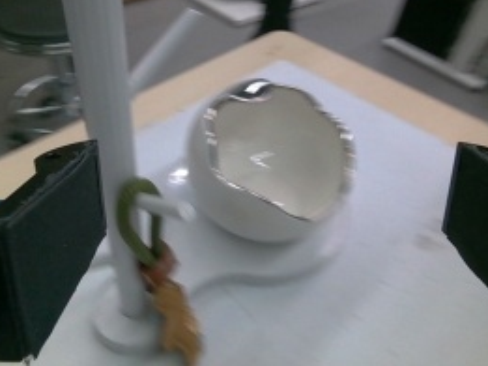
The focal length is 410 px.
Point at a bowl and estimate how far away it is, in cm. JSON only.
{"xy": [270, 152], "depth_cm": 36.9}
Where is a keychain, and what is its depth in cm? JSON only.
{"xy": [156, 258], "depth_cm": 23.5}
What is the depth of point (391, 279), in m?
0.337
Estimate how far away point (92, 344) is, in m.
0.277
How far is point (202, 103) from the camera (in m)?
0.501
